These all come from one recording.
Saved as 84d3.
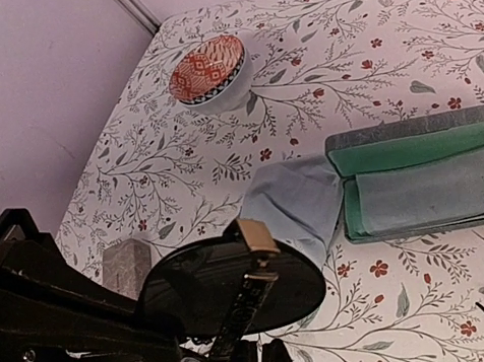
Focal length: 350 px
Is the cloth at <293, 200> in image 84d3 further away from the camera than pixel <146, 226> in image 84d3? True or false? false
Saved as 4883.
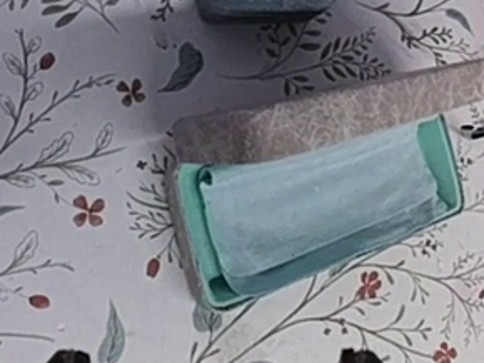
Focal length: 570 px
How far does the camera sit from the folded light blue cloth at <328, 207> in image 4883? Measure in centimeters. Depth: 27.0 cm.
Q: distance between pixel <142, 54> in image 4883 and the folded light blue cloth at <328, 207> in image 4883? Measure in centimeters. They're about 11.2 cm apart.
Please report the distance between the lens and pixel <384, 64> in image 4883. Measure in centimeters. Roughly 30.7 cm.
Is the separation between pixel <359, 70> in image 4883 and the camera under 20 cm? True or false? false
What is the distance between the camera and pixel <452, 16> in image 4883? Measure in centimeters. Pixel <452, 16> in image 4883 sits about 34.1 cm away.
